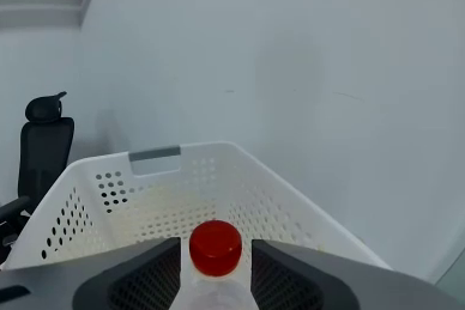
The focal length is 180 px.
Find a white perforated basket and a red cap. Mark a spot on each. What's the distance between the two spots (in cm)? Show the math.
White perforated basket: pixel (148, 195), depth ≈ 28.5 cm
Red cap: pixel (215, 245), depth ≈ 8.2 cm
Gap across the image ≈ 10.9 cm
Depth gap = 28.5 - 8.2 = 20.3 cm
Distance = √(gap across the image² + depth gap²) = √(10.9² + 20.3²) = 23.0 cm
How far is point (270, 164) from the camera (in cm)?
72.9
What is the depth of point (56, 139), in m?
0.805
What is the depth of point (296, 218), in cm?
16.9
